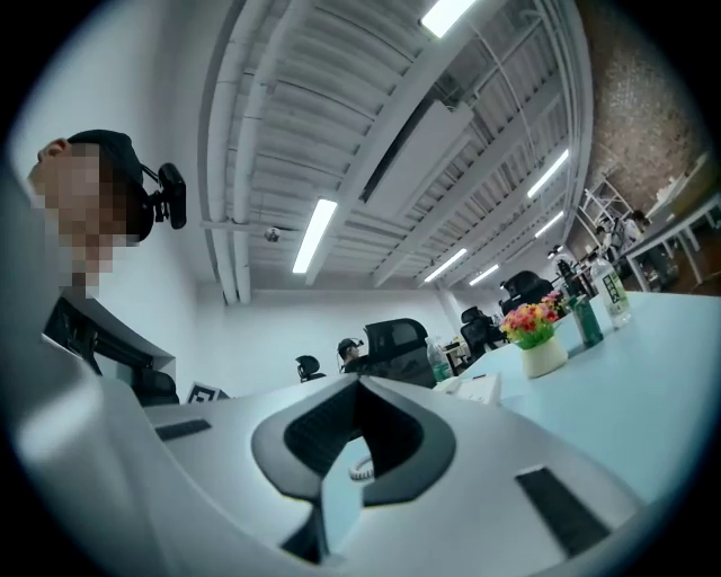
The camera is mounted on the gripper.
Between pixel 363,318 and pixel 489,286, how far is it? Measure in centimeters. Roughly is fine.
411

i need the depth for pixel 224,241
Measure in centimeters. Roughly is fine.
156

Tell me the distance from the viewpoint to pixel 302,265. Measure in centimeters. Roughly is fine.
220

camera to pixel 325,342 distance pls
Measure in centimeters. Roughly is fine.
286

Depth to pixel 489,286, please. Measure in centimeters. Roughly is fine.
452

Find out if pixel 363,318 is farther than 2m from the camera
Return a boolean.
true

